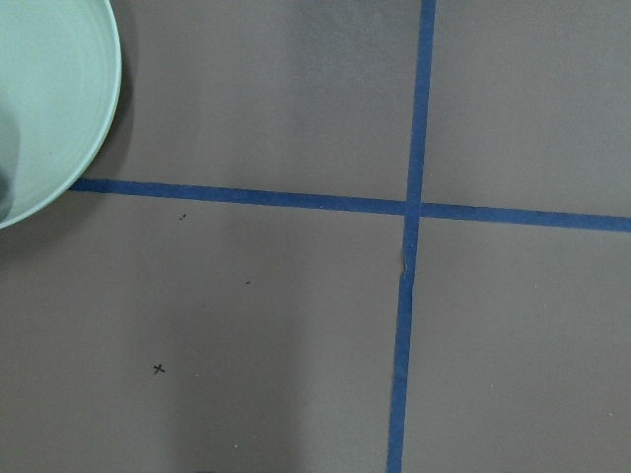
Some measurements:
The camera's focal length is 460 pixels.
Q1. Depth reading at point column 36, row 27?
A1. approximately 321mm

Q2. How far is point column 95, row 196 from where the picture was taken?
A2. approximately 321mm

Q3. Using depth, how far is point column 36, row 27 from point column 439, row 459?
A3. approximately 411mm

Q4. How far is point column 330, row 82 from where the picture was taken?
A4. approximately 322mm

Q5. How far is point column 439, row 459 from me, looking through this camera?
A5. approximately 310mm

